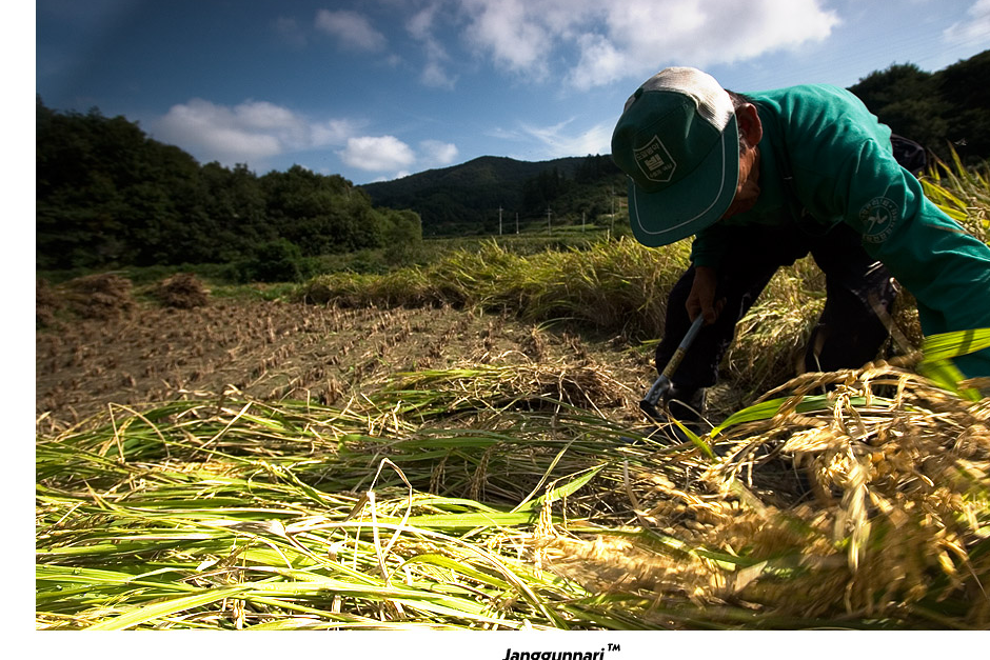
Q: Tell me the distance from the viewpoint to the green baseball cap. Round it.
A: 0.86 m
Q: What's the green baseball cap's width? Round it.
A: 0.19 m
